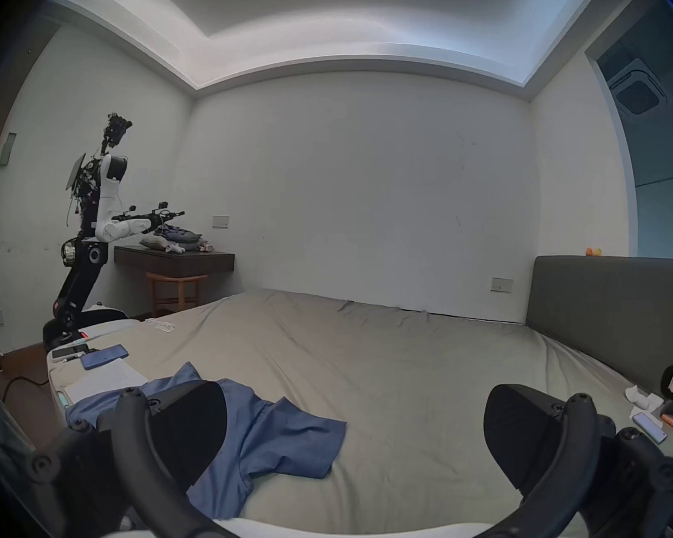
The camera sees point (378, 276) at a depth of 152 centimetres.
In this image, point (217, 110) is behind point (379, 194) by roughly 25 centimetres.
The distance from the camera to point (539, 161) is 120 centimetres.
The camera sees point (348, 126) at a depth of 151 centimetres.
Looking through the camera, point (411, 164) is about 143 centimetres away.
The estimated depth of point (493, 236) from the camera is 134 centimetres.
